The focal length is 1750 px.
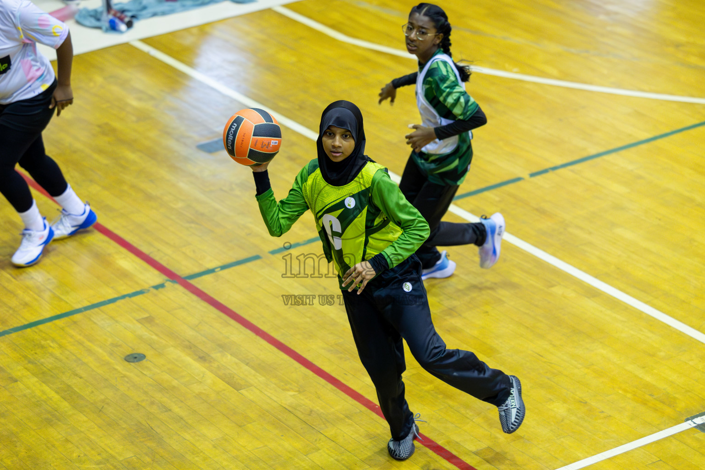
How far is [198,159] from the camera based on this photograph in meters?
17.3

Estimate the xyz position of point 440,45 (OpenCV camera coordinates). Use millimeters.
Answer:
(599, -1294, 11898)

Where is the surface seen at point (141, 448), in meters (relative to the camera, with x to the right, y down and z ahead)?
(-1.24, 1.25, 10.23)

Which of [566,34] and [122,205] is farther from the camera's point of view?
[566,34]

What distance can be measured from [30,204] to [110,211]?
1.79 meters

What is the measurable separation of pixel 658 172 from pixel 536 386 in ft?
19.4

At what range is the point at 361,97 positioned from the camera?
1984 cm

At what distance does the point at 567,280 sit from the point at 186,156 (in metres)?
5.19

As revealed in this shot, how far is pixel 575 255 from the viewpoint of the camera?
14219 mm

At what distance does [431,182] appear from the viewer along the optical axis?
40.3 feet

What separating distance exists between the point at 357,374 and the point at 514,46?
11877 millimetres

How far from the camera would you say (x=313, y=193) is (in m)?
9.03

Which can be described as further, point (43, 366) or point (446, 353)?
point (43, 366)

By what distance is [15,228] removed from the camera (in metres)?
14.9

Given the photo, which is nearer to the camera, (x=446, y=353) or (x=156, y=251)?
(x=446, y=353)

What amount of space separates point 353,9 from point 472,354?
16.4m

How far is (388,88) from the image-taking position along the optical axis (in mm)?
13258

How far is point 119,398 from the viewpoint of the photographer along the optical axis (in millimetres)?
11078

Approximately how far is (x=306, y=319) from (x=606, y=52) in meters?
10.8

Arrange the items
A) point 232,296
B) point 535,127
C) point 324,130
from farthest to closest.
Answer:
point 535,127 → point 232,296 → point 324,130

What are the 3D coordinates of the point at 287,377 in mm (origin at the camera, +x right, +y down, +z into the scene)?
(-433, 940, 11547)

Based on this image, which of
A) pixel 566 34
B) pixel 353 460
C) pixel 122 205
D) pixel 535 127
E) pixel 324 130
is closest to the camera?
pixel 324 130

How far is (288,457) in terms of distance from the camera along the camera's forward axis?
1015cm
